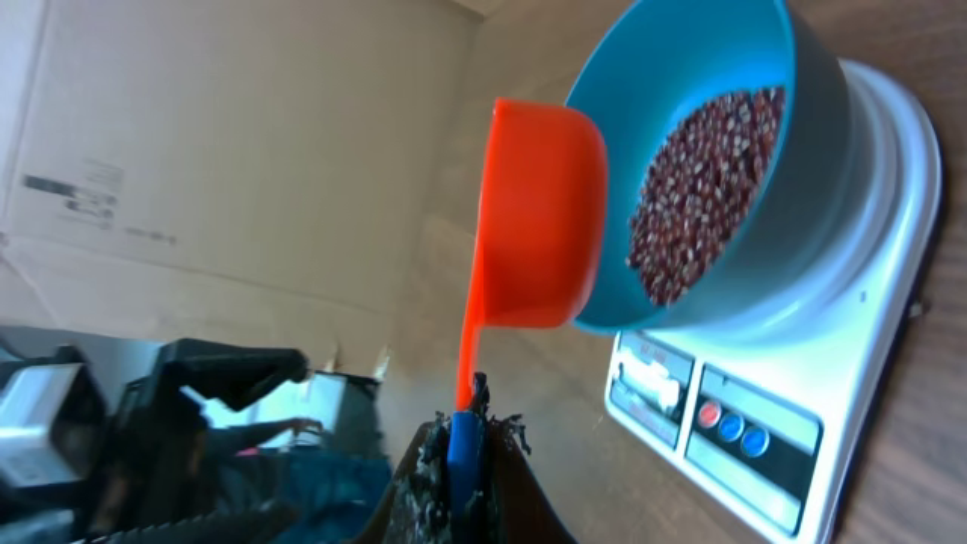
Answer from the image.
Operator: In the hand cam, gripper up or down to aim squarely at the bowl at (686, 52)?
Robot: up
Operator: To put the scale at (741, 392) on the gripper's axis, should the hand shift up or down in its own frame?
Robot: down
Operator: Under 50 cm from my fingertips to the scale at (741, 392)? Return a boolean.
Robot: true
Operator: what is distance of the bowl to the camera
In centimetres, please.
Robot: 25.7
